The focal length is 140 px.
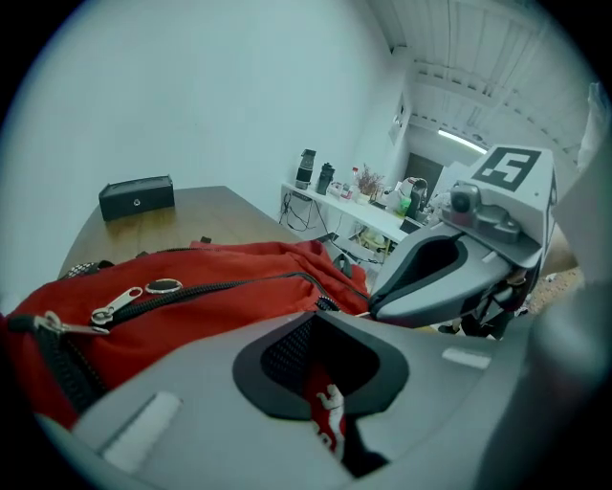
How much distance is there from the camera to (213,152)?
522 millimetres

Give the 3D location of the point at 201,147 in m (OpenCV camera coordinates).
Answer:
(-0.465, -0.414, 0.468)

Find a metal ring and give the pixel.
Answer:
[163, 285]

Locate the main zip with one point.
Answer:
(206, 289)

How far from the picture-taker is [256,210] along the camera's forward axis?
498 mm

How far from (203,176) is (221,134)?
0.210 meters

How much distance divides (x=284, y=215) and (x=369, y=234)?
4.088 ft

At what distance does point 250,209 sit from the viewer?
49.0cm

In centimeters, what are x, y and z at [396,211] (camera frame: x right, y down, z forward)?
(107.7, -40.2, 159.9)

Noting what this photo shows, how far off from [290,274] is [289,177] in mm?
922

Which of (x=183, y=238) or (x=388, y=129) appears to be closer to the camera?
(x=183, y=238)

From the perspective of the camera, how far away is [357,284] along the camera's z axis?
0.877 feet

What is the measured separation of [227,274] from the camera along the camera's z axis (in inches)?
5.52

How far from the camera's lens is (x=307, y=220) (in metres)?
1.130

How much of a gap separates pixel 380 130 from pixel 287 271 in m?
1.824

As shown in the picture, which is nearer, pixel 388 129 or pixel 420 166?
pixel 388 129

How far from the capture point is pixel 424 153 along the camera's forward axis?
117.22 inches

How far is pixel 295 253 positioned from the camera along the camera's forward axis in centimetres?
24.8

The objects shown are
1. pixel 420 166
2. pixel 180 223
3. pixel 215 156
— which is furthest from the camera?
pixel 420 166
